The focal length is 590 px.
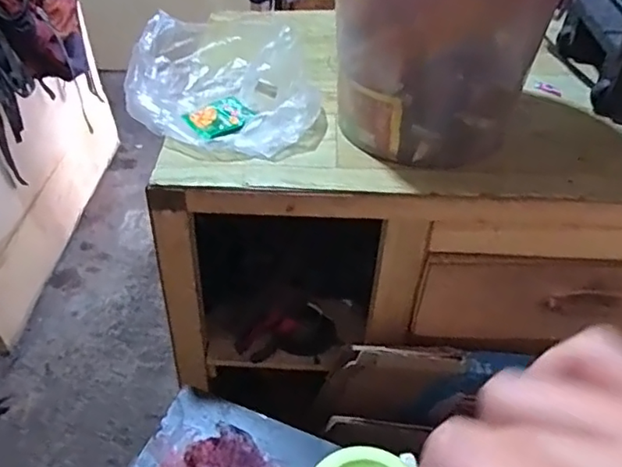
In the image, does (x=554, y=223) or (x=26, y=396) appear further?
(x=26, y=396)

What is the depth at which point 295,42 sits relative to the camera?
2.481ft

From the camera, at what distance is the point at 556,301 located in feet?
2.553

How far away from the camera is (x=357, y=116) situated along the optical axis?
0.736m

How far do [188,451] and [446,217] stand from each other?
41.1 cm

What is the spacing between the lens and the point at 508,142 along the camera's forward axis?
2.516 ft

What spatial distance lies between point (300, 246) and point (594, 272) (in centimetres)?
38.9

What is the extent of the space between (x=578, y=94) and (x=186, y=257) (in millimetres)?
649

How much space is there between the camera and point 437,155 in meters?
0.723

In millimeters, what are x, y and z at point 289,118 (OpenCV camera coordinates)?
(-30, -143, 738)

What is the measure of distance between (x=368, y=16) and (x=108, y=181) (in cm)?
197.7

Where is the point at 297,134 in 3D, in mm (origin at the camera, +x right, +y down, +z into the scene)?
(-20, -125, 751)

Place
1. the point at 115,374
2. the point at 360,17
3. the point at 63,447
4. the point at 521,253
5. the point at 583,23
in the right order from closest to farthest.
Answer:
1. the point at 360,17
2. the point at 521,253
3. the point at 583,23
4. the point at 63,447
5. the point at 115,374

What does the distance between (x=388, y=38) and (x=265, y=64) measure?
0.170 meters

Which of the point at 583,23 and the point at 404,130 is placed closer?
the point at 404,130

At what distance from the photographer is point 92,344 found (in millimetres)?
1827

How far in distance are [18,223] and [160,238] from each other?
1363 mm

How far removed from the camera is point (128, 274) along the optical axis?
6.598ft

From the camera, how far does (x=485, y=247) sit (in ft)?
2.414

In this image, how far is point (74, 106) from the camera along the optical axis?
2.022 m

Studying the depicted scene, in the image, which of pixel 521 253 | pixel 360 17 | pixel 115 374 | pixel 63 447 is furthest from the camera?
pixel 115 374

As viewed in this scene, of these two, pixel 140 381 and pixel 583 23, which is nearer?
pixel 583 23

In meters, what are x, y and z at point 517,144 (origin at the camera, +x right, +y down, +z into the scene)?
(0.250, -0.110, 0.765)
